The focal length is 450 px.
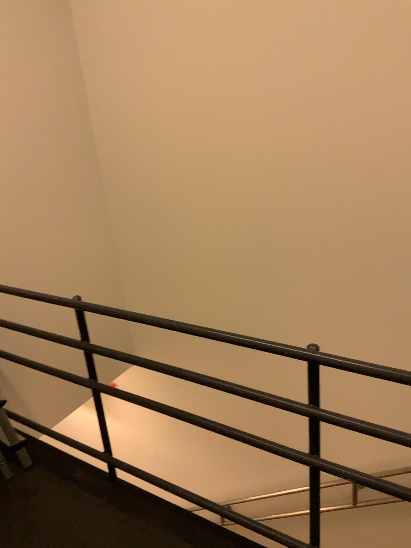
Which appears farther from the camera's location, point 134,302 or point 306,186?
point 134,302

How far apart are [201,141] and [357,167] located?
90 cm

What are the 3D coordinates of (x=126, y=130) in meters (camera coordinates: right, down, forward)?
(-0.49, -0.87, 2.87)

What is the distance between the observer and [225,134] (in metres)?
2.51

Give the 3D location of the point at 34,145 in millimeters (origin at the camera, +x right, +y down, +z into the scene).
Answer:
(-993, -714, 2652)

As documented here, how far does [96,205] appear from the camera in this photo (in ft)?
10.3

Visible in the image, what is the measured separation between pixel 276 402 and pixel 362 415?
150 cm

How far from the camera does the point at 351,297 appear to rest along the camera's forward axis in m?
2.43

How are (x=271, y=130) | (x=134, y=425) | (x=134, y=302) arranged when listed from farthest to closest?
(x=134, y=425)
(x=134, y=302)
(x=271, y=130)

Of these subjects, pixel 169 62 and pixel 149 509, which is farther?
pixel 169 62

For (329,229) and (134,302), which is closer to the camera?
(329,229)

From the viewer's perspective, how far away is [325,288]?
2.51 m

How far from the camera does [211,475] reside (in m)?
3.54

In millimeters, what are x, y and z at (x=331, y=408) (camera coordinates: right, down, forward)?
(763, 844, 2727)

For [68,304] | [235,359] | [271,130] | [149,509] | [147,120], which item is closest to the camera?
[68,304]

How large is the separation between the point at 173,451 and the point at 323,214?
2.45 metres

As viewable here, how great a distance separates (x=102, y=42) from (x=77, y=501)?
2481mm

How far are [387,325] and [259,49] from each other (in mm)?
1538

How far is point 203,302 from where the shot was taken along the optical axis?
3000 mm

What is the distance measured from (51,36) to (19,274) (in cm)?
141

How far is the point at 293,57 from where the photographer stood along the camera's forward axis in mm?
2160

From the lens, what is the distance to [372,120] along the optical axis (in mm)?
2066

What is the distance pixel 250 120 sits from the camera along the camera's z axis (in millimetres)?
2389
